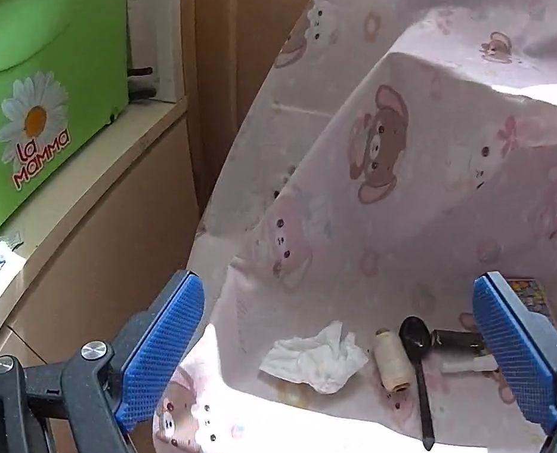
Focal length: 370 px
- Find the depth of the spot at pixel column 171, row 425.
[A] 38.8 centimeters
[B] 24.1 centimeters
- B
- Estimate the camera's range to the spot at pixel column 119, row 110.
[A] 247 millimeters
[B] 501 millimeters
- B
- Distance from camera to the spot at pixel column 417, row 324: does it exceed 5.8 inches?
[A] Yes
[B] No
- A
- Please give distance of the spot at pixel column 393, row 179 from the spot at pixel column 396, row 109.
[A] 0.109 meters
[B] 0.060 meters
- B
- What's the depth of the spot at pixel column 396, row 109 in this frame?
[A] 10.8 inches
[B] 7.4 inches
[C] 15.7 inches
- A
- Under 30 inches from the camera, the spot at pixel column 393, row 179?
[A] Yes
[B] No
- A
